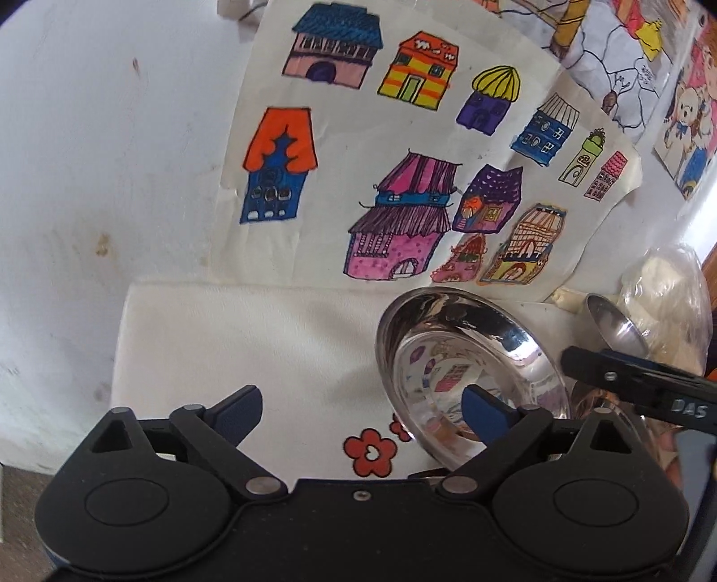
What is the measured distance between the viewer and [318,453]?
0.17 m

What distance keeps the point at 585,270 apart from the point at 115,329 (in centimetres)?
52.1

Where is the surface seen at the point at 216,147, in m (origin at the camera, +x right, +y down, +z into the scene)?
(-0.082, -0.091, 0.161)

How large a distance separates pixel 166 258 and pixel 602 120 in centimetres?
36.9

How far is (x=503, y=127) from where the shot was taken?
0.19 metres

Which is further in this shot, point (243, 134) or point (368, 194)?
point (368, 194)

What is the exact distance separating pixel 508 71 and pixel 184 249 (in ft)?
0.81

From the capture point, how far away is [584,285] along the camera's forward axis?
38.2cm

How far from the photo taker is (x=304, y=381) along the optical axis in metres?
0.20

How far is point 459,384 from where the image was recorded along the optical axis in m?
0.20

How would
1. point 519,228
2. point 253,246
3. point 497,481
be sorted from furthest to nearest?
point 519,228
point 253,246
point 497,481

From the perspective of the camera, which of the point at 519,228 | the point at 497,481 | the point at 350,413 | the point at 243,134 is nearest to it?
the point at 497,481

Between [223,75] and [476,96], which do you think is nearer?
[223,75]

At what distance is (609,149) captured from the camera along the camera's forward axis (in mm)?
226

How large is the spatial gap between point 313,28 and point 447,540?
0.660 feet

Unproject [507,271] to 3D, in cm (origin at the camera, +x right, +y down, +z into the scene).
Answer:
(14.4, -3.7, 31.1)

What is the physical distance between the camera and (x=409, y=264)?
27.4 centimetres

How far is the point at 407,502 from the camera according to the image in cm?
5.6

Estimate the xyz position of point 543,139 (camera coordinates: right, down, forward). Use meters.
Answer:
(0.141, -0.132, 0.209)

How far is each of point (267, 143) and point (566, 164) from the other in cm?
24.2

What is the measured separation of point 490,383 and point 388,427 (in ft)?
0.25

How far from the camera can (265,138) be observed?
0.17 meters

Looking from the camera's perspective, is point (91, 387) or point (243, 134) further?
point (91, 387)
